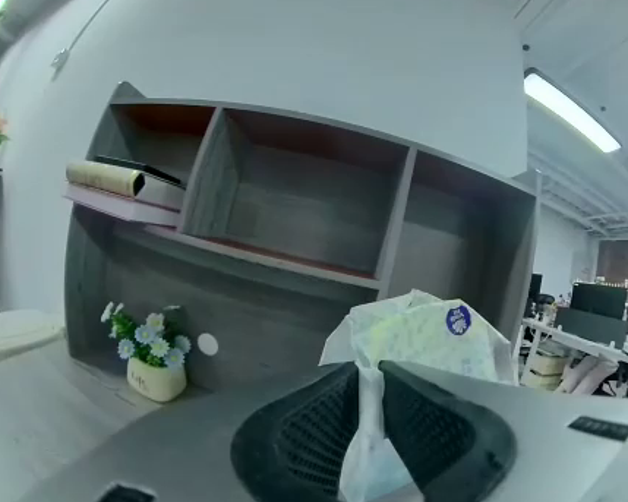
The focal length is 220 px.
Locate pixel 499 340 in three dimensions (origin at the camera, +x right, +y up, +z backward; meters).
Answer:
(0.129, -0.067, -0.116)

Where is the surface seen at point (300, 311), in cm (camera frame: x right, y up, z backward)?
(-2.8, -11.8, -43.6)

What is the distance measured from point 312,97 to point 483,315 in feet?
2.010

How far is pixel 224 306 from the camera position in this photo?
455 millimetres

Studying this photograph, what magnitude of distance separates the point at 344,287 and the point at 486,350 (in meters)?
0.306

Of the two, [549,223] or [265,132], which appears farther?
[549,223]

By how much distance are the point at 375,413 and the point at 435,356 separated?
0.051 meters

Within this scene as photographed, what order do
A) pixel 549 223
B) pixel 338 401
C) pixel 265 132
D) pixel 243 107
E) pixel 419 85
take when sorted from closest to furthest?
pixel 338 401 → pixel 243 107 → pixel 265 132 → pixel 419 85 → pixel 549 223

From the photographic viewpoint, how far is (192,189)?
325 mm

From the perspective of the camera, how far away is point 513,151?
0.382 m

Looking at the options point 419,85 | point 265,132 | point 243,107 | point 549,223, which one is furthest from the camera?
point 549,223

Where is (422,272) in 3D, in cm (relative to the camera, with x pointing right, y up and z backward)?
(21.6, -4.6, -40.8)

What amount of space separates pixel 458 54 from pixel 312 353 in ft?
2.808

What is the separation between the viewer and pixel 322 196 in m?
0.429

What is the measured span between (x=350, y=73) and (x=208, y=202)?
1.405 ft

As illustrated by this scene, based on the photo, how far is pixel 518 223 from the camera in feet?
0.973

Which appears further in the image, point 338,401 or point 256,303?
point 256,303

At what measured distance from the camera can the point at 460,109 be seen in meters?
0.402

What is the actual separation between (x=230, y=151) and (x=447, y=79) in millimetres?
542

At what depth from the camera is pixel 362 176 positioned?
419 mm

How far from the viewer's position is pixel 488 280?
367 mm

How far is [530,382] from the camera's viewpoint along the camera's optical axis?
1.496 meters
